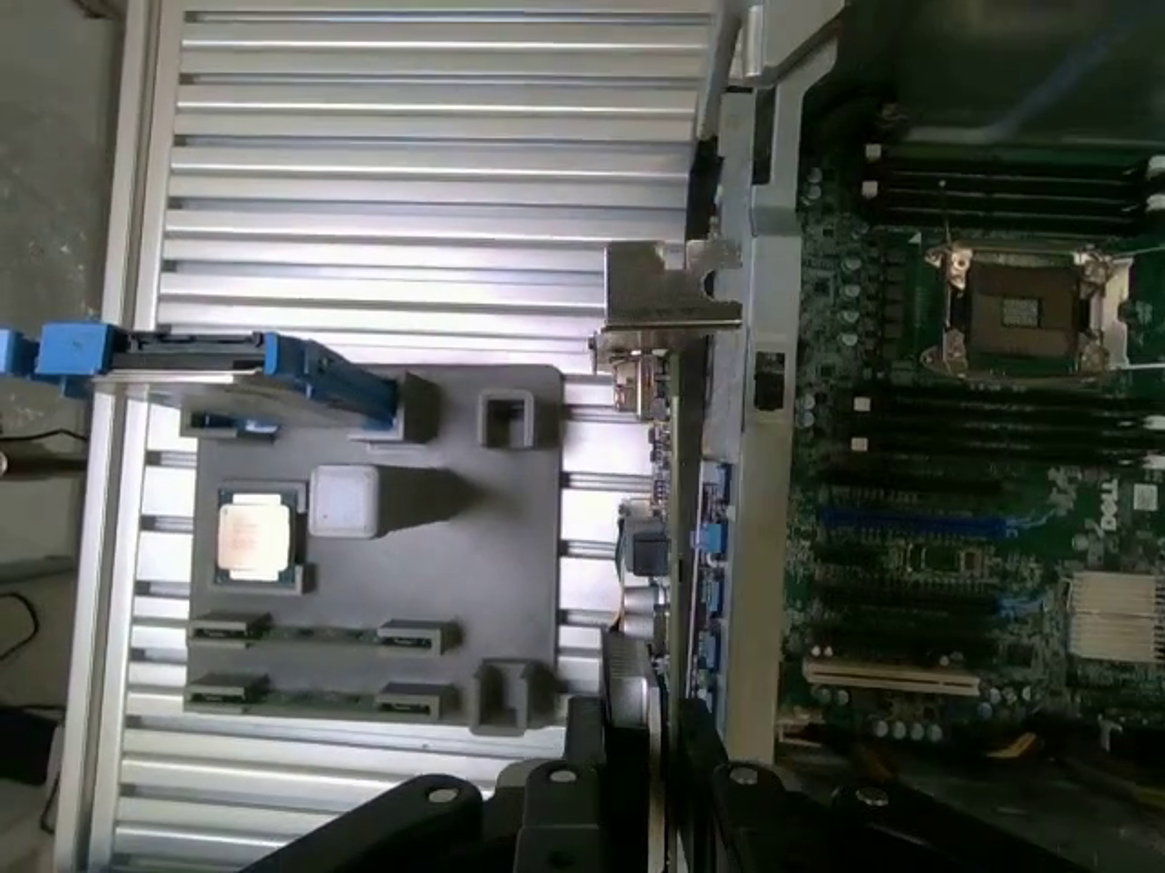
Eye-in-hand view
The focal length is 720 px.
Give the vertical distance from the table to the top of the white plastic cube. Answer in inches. 5.7
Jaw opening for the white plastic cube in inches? 1.1
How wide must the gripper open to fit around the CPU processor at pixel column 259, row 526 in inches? 1.8
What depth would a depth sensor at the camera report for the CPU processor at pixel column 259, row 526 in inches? 15.6
